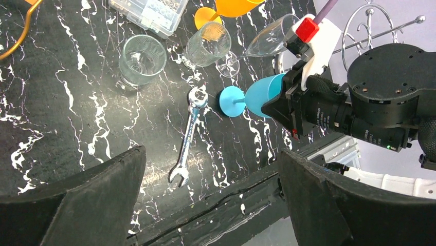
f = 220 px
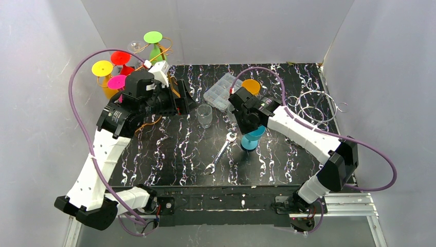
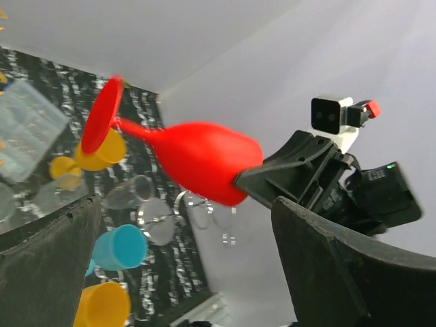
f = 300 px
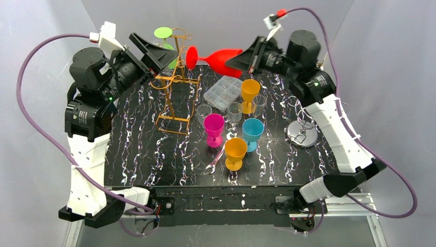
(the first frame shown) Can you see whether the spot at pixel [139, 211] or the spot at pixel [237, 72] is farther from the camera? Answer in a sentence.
Of the spot at pixel [139, 211] and the spot at pixel [237, 72], the one farther from the camera is the spot at pixel [237, 72].
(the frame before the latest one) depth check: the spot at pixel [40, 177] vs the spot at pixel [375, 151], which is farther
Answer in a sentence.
Of the spot at pixel [40, 177] and the spot at pixel [375, 151], the more distant from the viewpoint is the spot at pixel [375, 151].
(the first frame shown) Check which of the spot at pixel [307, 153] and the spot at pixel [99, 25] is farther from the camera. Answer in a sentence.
Looking at the spot at pixel [307, 153] and the spot at pixel [99, 25], the one further back is the spot at pixel [307, 153].
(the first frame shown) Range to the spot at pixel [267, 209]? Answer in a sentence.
Judging by eye, the spot at pixel [267, 209] is 59.3 centimeters from the camera.
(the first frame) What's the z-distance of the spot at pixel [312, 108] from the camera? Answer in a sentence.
The spot at pixel [312, 108] is at a depth of 28.1 centimeters.
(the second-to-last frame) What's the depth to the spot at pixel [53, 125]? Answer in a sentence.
The distance between the lens and the spot at pixel [53, 125] is 63.2 centimeters.
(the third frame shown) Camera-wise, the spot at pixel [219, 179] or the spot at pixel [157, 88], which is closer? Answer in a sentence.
Comparing the spot at pixel [219, 179] with the spot at pixel [157, 88], the nearer to the camera is the spot at pixel [219, 179].
